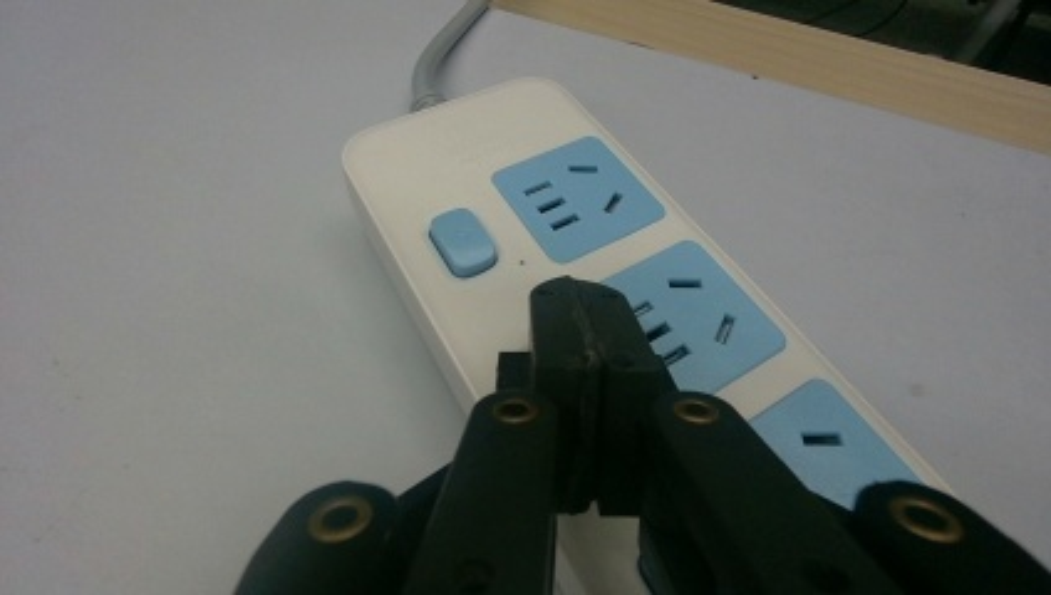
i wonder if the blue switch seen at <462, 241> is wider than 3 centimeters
No.
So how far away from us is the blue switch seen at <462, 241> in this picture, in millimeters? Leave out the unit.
125
